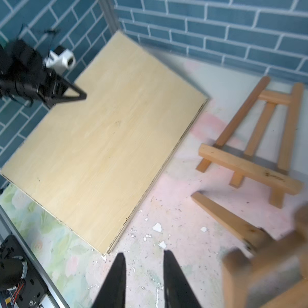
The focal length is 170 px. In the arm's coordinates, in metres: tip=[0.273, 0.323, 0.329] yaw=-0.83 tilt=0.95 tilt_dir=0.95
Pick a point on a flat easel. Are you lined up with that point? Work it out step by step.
Flat easel: at (248, 166)
Where the gripper would land if lowered straight down: (181, 253)
Offset right in the image ≈ 0.150 m
Offset up in the image ≈ 0.150 m
Image right, in the arm's axes = (cos(yaw), sin(yaw)) = (cos(-0.83), sin(-0.83)) = (0.675, -0.738)
Image up, in the arm's axes = (-sin(yaw), cos(yaw)) = (0.738, 0.675)
Move = offset right × image right + offset up × image up = 0.150 × (0.675, -0.738) + 0.150 × (0.738, 0.675) = (0.212, -0.009) m
Target = tip + move = (0.273, 0.323) + (0.212, -0.009) = (0.485, 0.314) m
Length of the move = √(0.212² + (-0.009)²) = 0.212 m
Lined up (within 0.02 m)? 0.212 ≥ 0.02, so no
